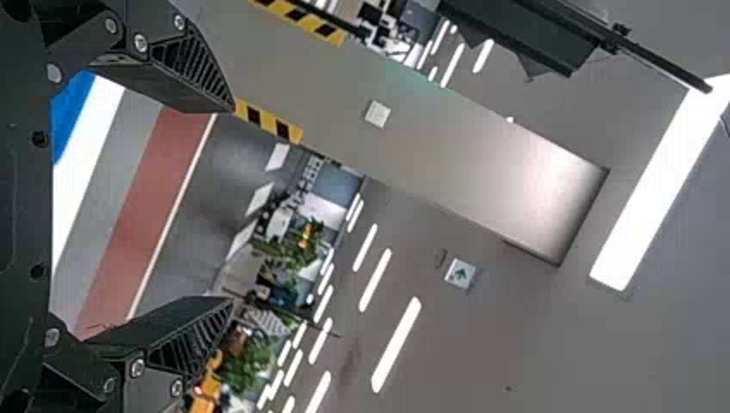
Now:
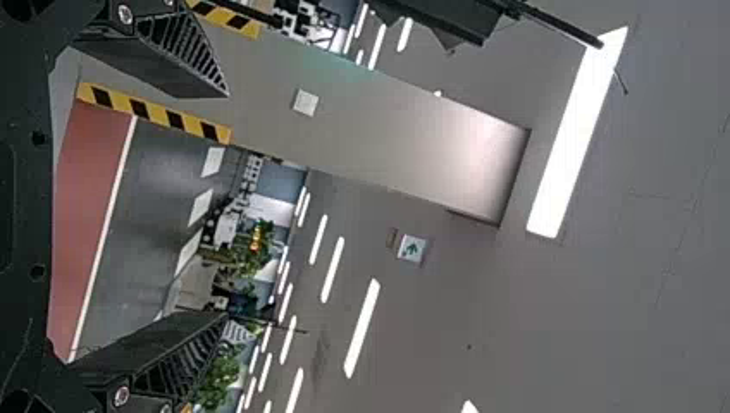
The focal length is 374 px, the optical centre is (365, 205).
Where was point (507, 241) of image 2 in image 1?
[564, 284]
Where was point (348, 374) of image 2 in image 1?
[376, 388]
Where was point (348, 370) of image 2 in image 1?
[376, 384]
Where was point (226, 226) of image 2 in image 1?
[279, 220]
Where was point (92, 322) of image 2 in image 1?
[150, 290]
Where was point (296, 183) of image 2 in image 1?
[352, 188]
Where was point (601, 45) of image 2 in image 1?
[709, 89]
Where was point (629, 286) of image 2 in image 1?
[708, 361]
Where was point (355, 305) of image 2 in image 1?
[392, 320]
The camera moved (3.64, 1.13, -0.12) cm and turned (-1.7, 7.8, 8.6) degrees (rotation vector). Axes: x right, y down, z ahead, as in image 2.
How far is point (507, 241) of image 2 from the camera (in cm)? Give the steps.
In image 1: (564, 284)
Lens distortion: small
Without the rotation = (564, 284) rotated by (1.7, -7.8, -8.6) degrees = (510, 243)
Parallax in x = 510 - 507 = 3 px, too small to triangulate
Depth by eye ≈ 252.4 cm
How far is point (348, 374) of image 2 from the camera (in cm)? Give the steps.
In image 1: (376, 388)
Lens distortion: small
Without the rotation = (376, 388) rotated by (1.7, -7.8, -8.6) degrees = (351, 375)
Parallax in x = 351 - 348 = 3 px, too small to triangulate
Depth by eye ≈ 473.9 cm
